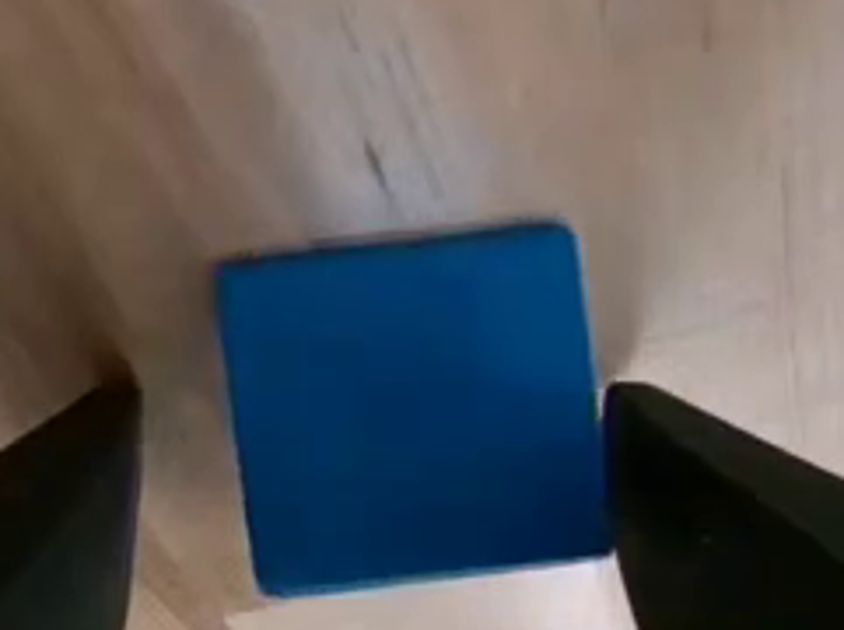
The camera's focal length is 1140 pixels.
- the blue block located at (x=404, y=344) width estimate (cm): 3.1
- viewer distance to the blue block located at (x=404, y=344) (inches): 3.8
